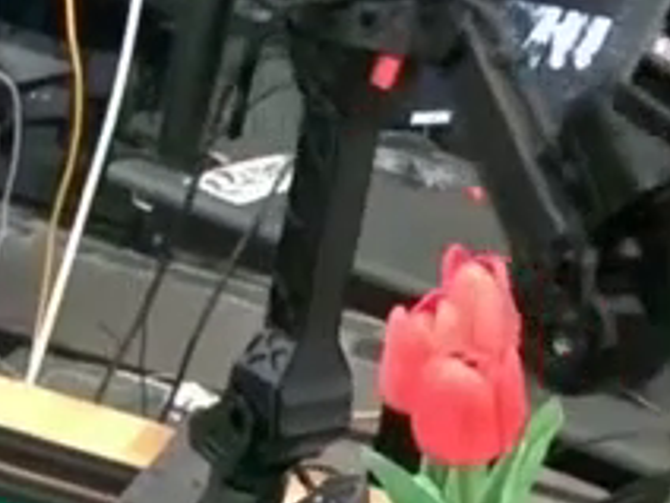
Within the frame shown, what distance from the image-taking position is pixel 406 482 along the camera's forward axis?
0.370 metres

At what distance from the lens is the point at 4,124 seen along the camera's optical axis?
2.253 meters

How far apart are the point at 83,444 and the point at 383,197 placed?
51.3 cm

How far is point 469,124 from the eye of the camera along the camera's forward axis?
556mm

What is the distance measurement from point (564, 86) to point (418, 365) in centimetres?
89.4

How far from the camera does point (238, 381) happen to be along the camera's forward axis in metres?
0.703

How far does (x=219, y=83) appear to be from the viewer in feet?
3.649

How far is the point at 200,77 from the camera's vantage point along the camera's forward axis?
42.90 inches

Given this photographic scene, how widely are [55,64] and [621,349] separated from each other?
2174mm

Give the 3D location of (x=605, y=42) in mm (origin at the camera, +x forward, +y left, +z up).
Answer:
(1205, -319, 244)

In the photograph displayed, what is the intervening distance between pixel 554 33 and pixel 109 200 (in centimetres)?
50.7

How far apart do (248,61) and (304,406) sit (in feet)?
1.704

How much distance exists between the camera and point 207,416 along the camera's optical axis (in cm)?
73.2

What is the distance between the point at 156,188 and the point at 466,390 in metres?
0.778

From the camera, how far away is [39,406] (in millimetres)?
857

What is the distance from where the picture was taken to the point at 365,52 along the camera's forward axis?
1.954ft

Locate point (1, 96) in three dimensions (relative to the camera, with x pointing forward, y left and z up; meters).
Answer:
(2.174, 0.660, 0.303)

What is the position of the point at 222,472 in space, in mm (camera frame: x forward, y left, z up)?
(717, 77, -156)
